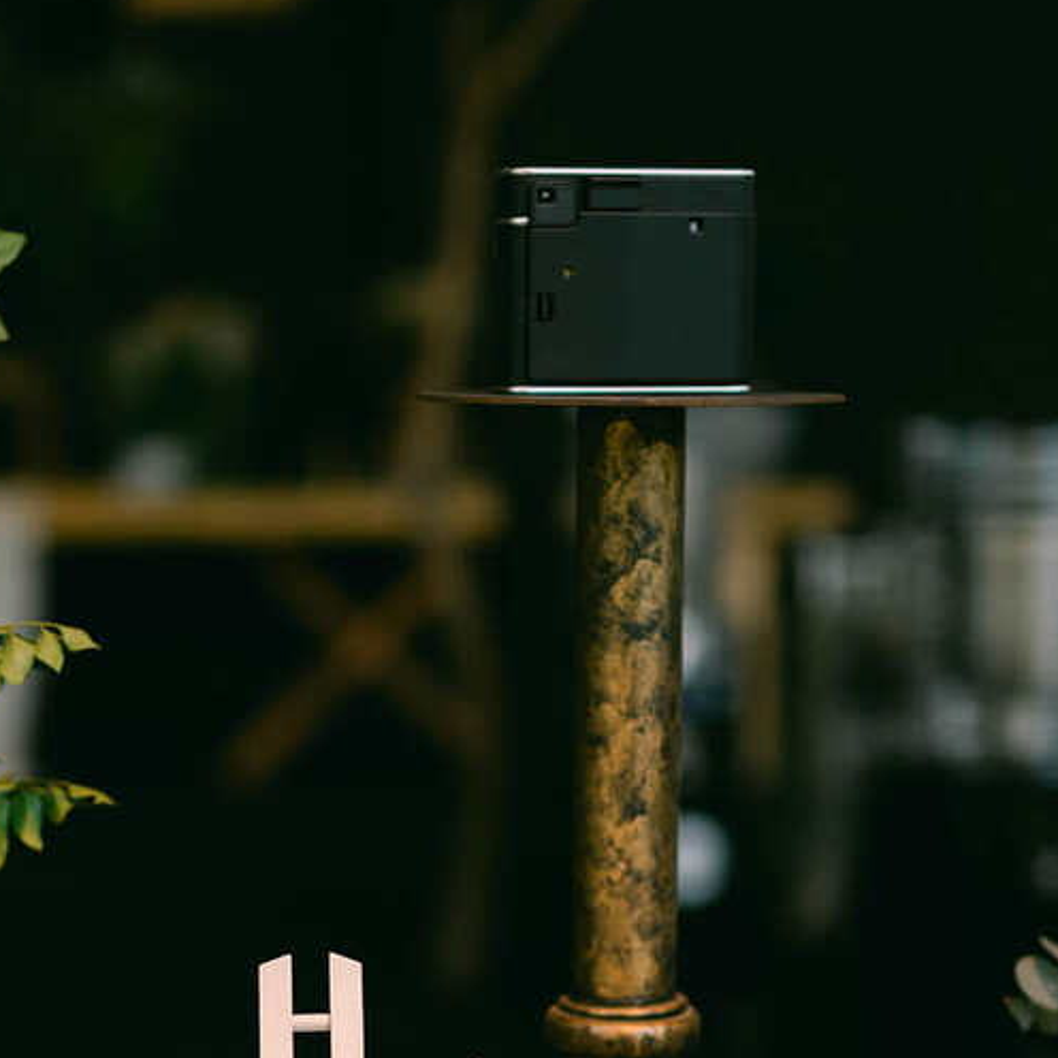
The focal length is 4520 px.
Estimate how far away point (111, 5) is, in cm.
255.1
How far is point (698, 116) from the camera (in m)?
2.556
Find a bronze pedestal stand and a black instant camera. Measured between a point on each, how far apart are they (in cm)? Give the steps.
Bronze pedestal stand: pixel (640, 956), depth ≈ 201.3 cm
Black instant camera: pixel (626, 280), depth ≈ 195.5 cm
Offset in the image plane ≈ 29.2 cm
Depth offset = 201.3 - 195.5 = 5.8 cm
Total distance = √(offset in the image plane² + depth offset²) = √(29.2² + 5.8²) = 29.8 cm
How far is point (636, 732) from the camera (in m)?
2.000
